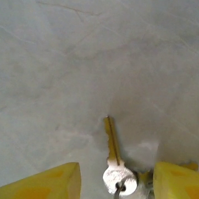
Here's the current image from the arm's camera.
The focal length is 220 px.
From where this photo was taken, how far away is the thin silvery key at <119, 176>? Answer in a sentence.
I'd estimate 10.3 centimetres.

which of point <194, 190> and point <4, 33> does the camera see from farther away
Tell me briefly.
Looks like point <4, 33>.

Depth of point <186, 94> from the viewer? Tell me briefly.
Maybe 8.0 centimetres.

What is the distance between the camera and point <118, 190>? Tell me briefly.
Somewhere near 10.3 centimetres.

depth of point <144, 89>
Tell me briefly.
8.6 centimetres from the camera.

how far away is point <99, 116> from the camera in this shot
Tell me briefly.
9.7 centimetres, roughly.

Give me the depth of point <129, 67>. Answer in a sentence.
I'd say 8.4 centimetres.

